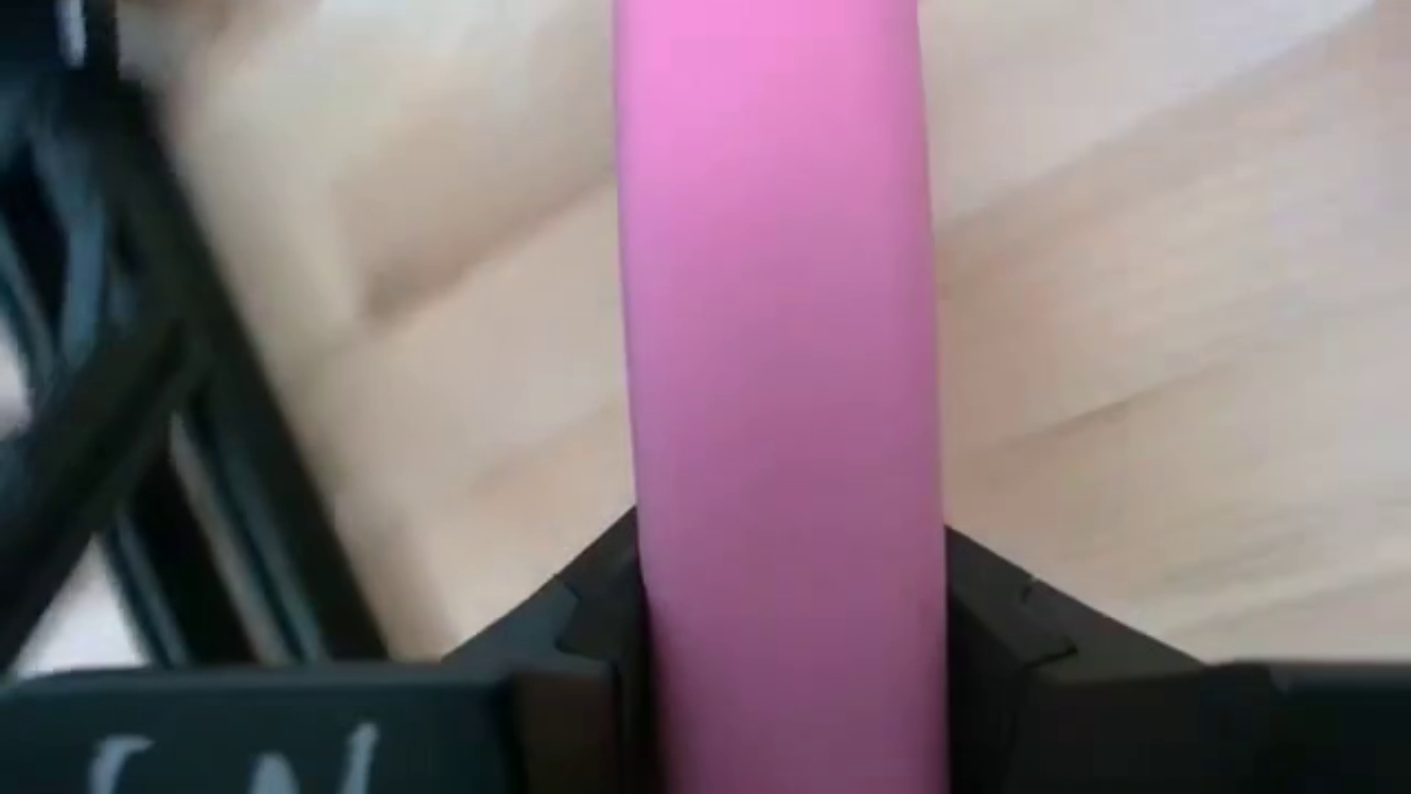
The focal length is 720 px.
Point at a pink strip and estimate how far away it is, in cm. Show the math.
Pixel: (772, 135)
Opposite edges: (632, 402), (936, 390)
Size in the image = sqrt((936 - 632)^2 + (402 - 390)^2) = 304 px
Physical size: about 3.1 cm
Depth = focal length * physical size / size in the image = 720 * 3.1 / 304 = 7.3 cm
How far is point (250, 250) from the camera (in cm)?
21.6
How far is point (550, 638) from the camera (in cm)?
6.3
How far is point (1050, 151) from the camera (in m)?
0.140
